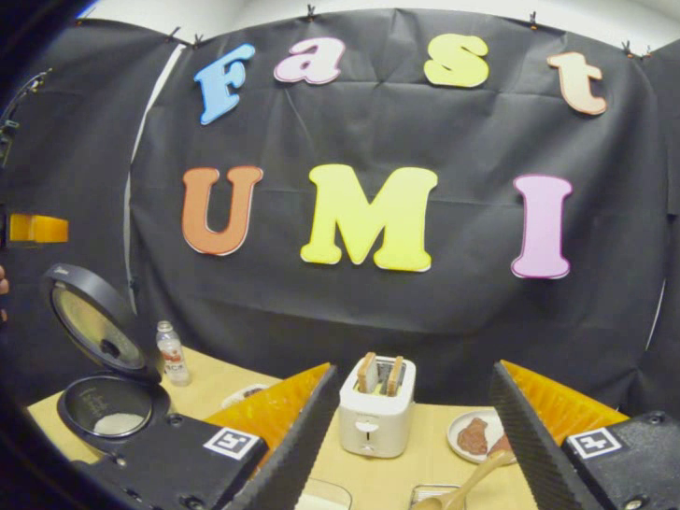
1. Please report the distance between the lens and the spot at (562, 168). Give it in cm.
64.0 centimeters
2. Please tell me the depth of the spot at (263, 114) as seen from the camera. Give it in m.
0.871 meters
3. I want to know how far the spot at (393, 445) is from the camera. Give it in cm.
43.1 centimeters
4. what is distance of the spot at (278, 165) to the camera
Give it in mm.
868 millimeters
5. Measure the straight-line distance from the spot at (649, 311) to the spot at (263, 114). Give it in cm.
143.6 centimeters
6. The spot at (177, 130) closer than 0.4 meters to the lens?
No
